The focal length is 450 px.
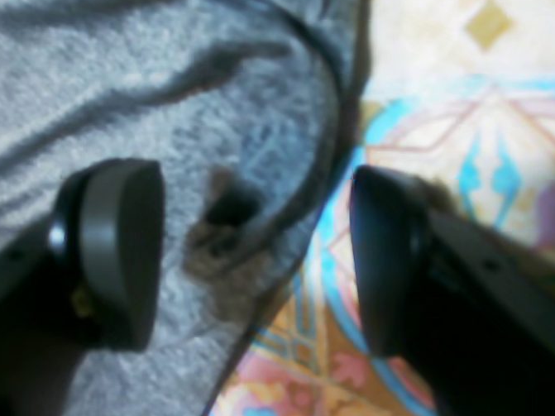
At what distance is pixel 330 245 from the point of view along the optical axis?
125mm

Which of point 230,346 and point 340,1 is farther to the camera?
point 230,346

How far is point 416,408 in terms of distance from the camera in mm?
118

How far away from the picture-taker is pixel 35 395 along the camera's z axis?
2.91 inches

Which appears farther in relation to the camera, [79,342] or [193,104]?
[193,104]

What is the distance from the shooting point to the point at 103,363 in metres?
0.197

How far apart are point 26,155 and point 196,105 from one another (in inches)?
5.81

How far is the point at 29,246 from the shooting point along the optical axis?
0.263ft

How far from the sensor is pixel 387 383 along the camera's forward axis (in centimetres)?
12.2

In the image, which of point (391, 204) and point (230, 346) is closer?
point (391, 204)

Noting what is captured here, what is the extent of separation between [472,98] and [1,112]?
249 mm

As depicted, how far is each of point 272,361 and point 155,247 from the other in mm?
68

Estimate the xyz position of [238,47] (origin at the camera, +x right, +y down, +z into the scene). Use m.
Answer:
(-0.009, -0.035, 0.100)

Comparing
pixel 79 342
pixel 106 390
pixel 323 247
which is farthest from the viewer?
pixel 106 390

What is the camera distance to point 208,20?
10.1 centimetres

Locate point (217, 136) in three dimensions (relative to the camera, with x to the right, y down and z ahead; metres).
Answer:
(-0.018, -0.021, 0.131)

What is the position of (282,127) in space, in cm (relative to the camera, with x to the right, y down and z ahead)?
(0.1, -1.9, 11.0)

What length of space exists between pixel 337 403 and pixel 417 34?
10.2 cm

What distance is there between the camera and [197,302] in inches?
5.86

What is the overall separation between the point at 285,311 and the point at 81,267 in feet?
0.239

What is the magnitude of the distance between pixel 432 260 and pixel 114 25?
0.476 ft

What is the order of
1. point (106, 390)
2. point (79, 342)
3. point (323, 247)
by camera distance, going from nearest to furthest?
1. point (79, 342)
2. point (323, 247)
3. point (106, 390)

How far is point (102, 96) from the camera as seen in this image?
163mm
